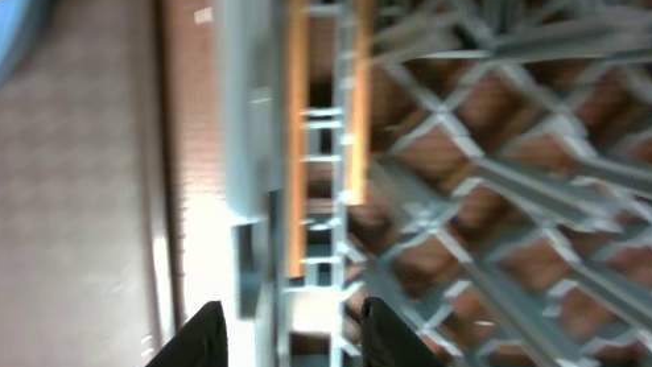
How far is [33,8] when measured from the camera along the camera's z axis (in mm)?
160

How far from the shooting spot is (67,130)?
0.671 feet

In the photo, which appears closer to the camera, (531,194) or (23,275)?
(531,194)

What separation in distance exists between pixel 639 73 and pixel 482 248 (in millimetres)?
106

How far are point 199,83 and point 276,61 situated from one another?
0.058 metres

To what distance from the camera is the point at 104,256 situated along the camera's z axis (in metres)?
0.221

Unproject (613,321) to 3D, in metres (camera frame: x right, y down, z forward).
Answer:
(0.151, 0.073, 0.241)

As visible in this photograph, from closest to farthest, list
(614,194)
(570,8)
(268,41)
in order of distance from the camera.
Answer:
(268,41)
(570,8)
(614,194)

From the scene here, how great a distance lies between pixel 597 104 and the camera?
224mm

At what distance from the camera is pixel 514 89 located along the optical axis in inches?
8.60

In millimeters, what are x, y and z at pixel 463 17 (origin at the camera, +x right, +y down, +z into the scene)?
(60, -73, 194)

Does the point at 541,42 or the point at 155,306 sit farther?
the point at 155,306

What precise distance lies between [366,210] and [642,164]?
119 mm

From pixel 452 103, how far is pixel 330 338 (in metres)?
0.141

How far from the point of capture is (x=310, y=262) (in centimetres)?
21.4

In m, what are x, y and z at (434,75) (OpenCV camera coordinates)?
(0.050, -0.050, 0.205)

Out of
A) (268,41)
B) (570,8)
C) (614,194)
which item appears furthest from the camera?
(614,194)

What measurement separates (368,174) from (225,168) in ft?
0.348

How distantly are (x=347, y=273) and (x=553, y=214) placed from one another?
0.103 m

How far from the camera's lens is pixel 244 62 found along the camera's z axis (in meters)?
0.111

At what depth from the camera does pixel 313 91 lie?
209mm

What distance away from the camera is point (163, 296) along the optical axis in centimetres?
22.7

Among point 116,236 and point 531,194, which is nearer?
point 531,194
